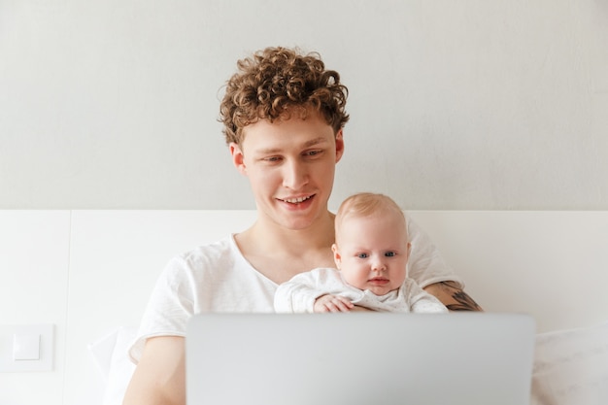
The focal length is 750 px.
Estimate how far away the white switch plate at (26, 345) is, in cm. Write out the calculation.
Opposite edges: (12, 347), (39, 347)
Physical size ≈ 7.1 cm
Size in pixels = 39 − 12 = 27 px
Distance = focal length × physical size / size in pixels = 750 × 7.1 / 27 = 197.2 cm
